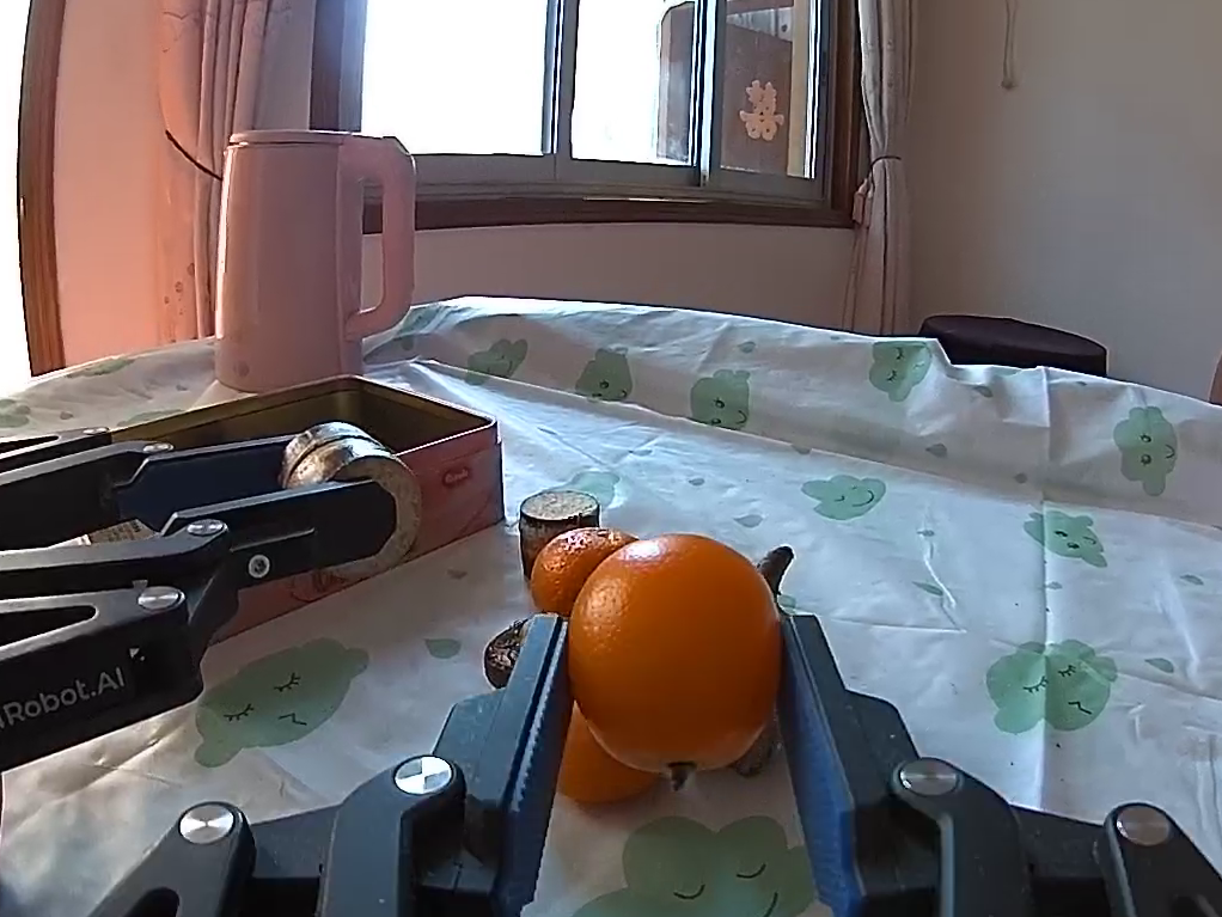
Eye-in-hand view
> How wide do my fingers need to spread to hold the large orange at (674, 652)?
3 centimeters
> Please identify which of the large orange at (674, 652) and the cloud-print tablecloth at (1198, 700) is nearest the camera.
The large orange
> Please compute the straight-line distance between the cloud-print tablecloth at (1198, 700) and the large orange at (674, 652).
23 centimeters
